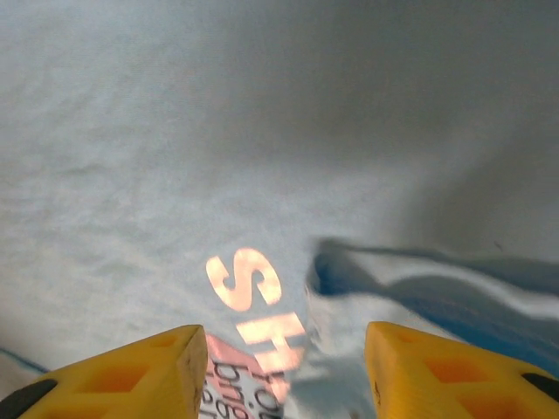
The spot at pixel [302, 306] is how far from the camera, in mm? Just the number.
134
The spot at pixel [168, 278] is how far from the camera, in mm? Just the number.
160
The spot at pixel [250, 210] is how far from the camera, in mm? Just the number.
128
The spot at pixel [123, 38] is how far from the camera, in mm? Just the number.
124
